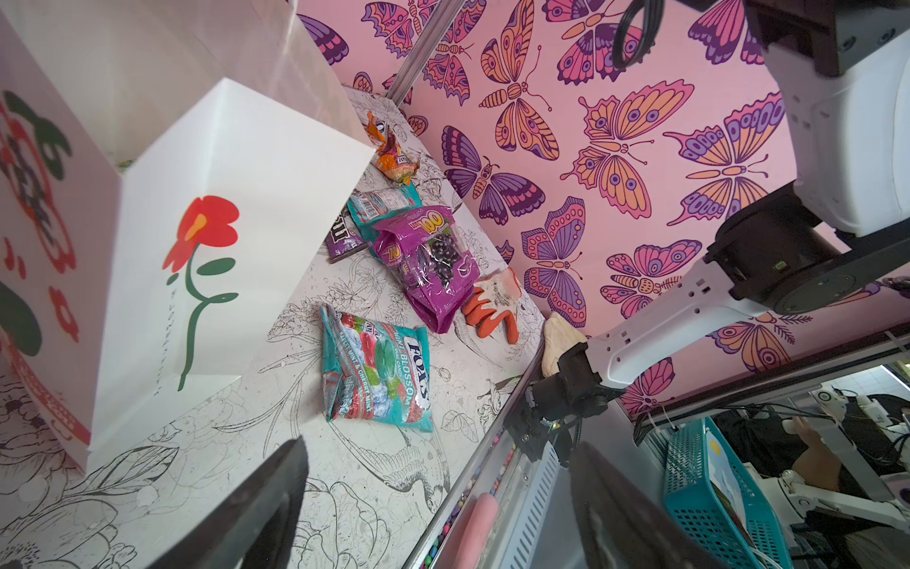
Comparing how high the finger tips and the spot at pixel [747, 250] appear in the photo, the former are lower.
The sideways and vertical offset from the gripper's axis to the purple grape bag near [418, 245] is 3 centimeters to the left and 8 centimeters down.
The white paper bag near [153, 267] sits 12 centimeters from the gripper's fingertips.
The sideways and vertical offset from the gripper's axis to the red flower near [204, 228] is 10 centimeters to the left and 4 centimeters up.
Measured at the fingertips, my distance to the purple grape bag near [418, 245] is 39 centimeters.
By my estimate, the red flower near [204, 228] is 14 centimeters from the camera.
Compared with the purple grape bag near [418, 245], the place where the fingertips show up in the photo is lower.
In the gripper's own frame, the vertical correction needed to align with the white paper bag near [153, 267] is 4 centimeters up.
